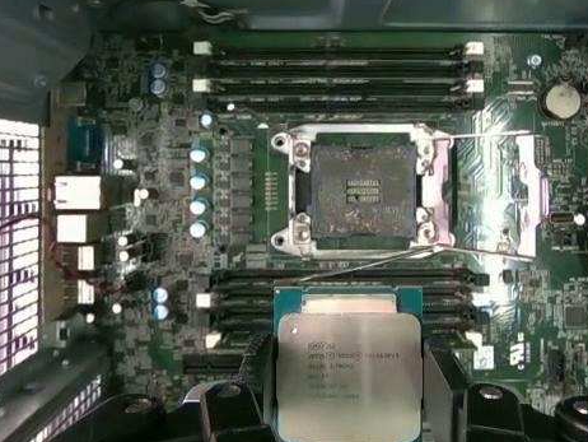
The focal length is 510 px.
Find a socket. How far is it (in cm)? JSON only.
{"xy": [359, 189], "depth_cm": 28.4}
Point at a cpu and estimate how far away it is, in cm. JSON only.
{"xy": [346, 368], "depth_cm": 14.9}
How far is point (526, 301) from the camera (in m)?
0.286
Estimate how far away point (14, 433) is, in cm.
19.5
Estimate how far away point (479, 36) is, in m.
0.290
